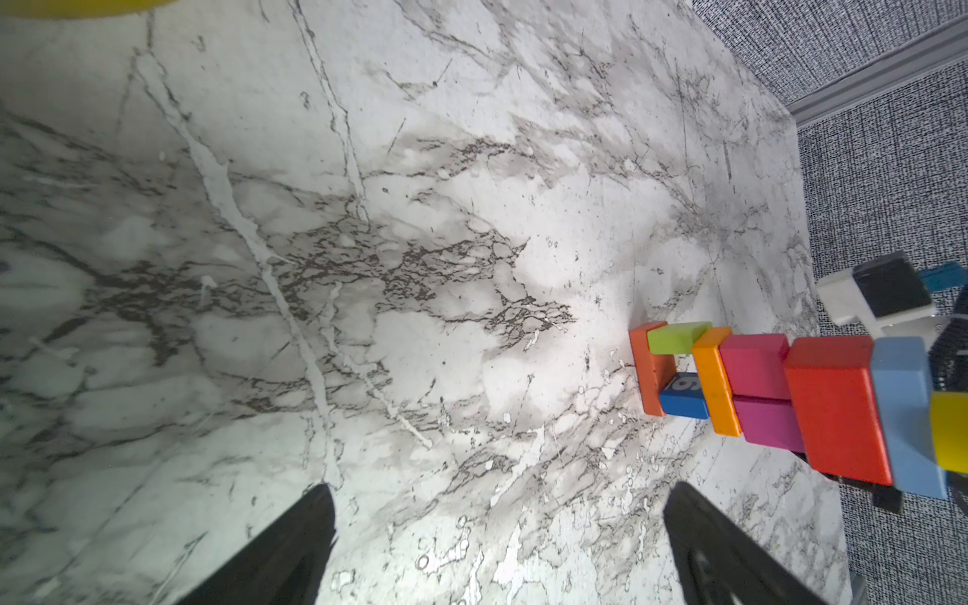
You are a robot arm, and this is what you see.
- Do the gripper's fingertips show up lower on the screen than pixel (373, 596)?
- no
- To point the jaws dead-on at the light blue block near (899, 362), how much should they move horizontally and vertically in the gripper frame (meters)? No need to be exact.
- 0.17 meters to the right, 0.00 meters up
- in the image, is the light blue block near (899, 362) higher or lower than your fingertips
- higher
